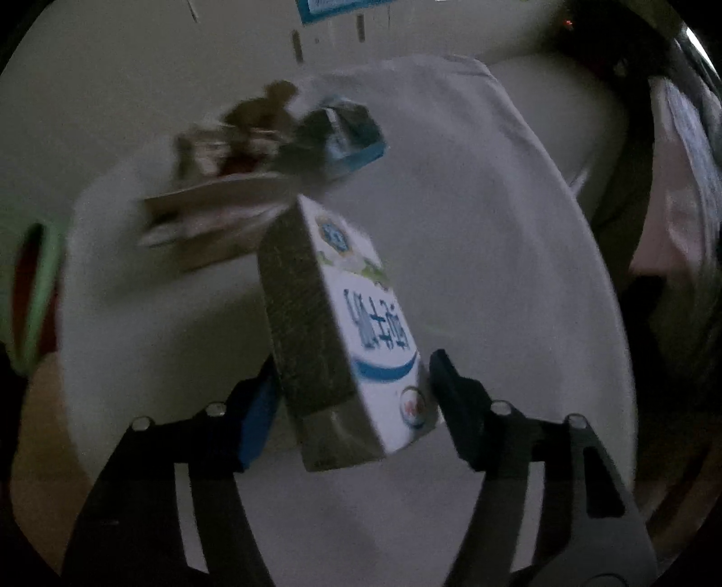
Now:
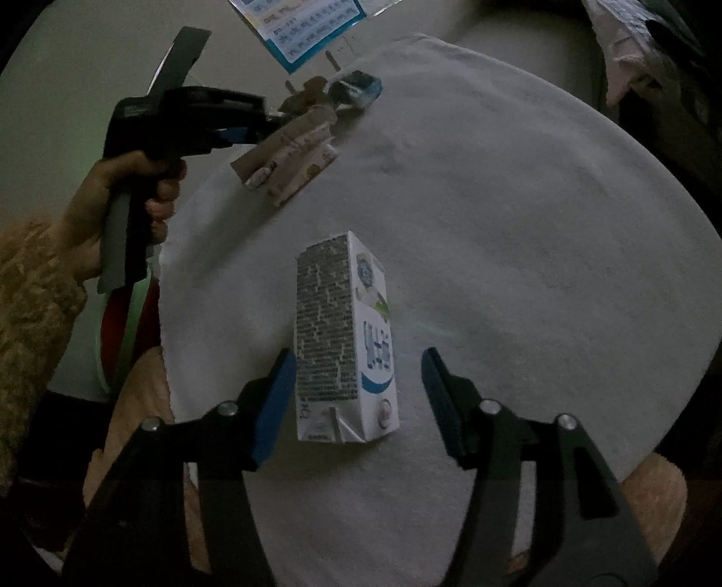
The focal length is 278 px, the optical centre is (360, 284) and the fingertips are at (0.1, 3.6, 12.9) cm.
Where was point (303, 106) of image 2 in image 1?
[256, 123]
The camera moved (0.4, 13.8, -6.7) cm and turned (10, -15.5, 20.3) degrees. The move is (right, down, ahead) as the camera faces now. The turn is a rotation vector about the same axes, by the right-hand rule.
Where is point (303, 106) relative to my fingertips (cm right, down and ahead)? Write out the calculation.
In image 1: (256, 123)
Lens distortion: too large to triangulate
Depth by eye ≈ 23.9 cm
Right of the camera ≈ -5.9 cm
Down from the camera ≈ -18.4 cm
From the fingertips = (right, down, depth) − fingertips = (-5.9, -18.4, 23.9) − (0.1, 3.6, 12.9) = (-6.0, -22.0, 11.0) cm
Is that point where the fingertips would close? no
